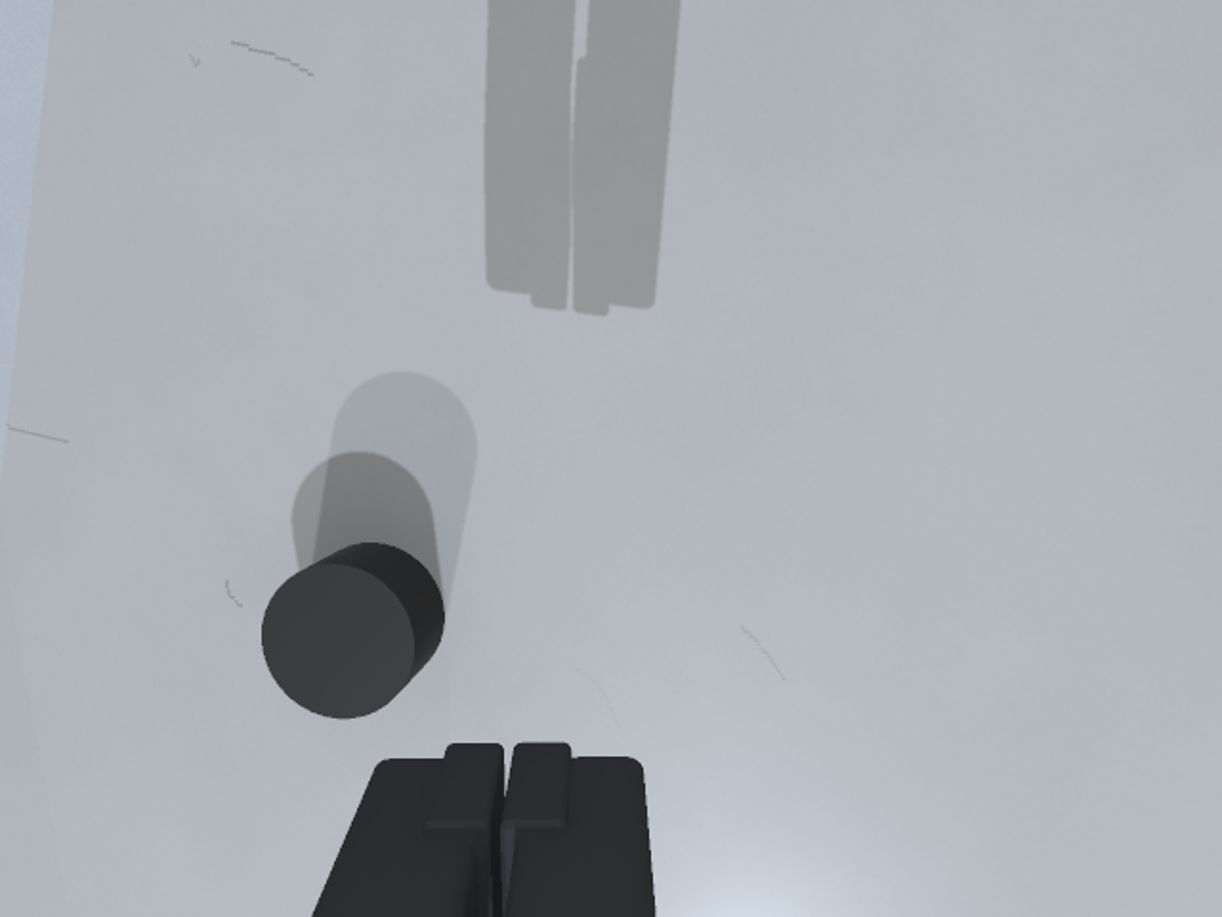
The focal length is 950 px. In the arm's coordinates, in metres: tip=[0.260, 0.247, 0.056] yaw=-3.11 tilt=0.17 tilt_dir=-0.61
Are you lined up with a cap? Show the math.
Cap: pixel (352, 629)
Where the gripper would land: (602, 636)
Offset right in the picture ≈ -0.042 m
Offset up in the picture ≈ 0.005 m
Picture right, in the arm's axes = (cos(yaw), sin(yaw)) = (cos(-3.11), sin(-3.11)) = (-1.000, -0.032)
Picture up, in the arm's axes = (-sin(yaw), cos(yaw)) = (0.032, -1.000)
Move = offset right × picture right + offset up × picture up = -0.042 × (-1.000, -0.032) + 0.005 × (0.032, -1.000) = (0.042, -0.004) m
Target = tip + move = (0.260, 0.247) + (0.042, -0.004) = (0.302, 0.243) m
Distance to move = √(0.042² + (-0.004)²) = 0.042 m
Lined up (within 0.02 m)? 0.042 ≥ 0.02, so no
